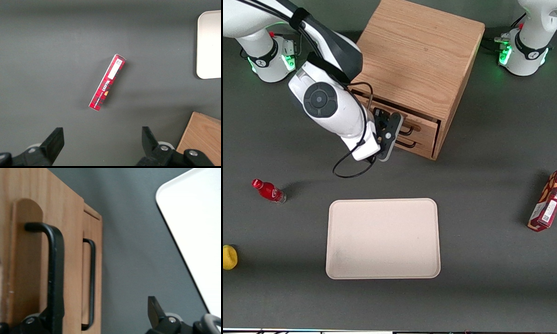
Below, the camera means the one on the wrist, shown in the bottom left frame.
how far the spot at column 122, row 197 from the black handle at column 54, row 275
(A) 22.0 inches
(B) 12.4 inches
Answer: (B)
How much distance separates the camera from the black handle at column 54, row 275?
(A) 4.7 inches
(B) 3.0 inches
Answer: (A)
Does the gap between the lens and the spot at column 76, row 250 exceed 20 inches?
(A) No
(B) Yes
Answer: (A)
